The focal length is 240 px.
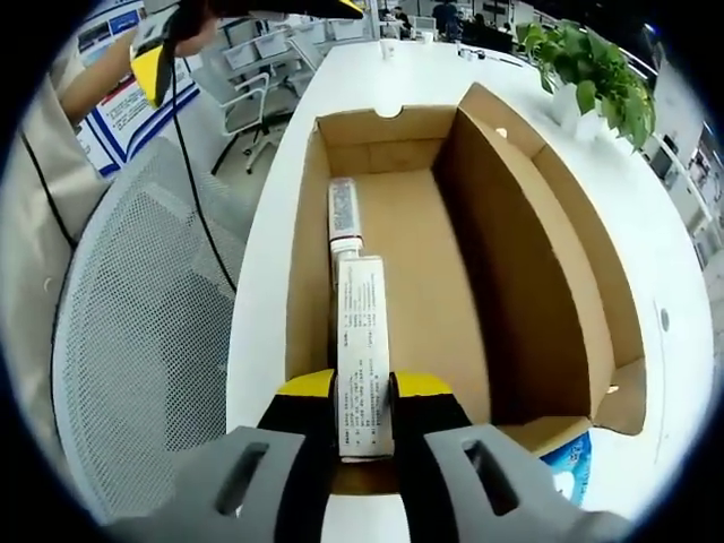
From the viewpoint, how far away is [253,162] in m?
1.587

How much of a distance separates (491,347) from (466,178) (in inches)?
6.40

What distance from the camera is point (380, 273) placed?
148mm

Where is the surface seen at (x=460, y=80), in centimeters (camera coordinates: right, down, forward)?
(26.5, -50.6, 46.0)

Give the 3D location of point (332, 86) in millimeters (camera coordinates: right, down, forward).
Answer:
(-80, -463, 480)

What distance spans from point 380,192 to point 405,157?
0.055 metres

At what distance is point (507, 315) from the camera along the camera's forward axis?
0.162m

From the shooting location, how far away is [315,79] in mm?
541

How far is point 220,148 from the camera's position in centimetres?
175.5

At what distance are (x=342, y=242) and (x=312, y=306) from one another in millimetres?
69

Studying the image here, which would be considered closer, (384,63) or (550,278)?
(550,278)

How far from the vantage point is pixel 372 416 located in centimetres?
10.2

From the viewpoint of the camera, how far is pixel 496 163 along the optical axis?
159mm

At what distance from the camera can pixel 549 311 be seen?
0.114m

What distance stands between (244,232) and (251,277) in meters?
0.088

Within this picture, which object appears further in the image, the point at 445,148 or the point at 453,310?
the point at 445,148

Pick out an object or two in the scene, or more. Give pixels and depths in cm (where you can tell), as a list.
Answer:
- grey mesh chair (146, 339)
- tube (343, 213): 21.3 cm
- white printed carton (364, 351): 12.2 cm
- potted green plant (594, 62)
- open brown cardboard shoe box (498, 260): 17.5 cm
- blue-and-white pack (566, 464)

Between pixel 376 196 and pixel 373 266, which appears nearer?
pixel 373 266
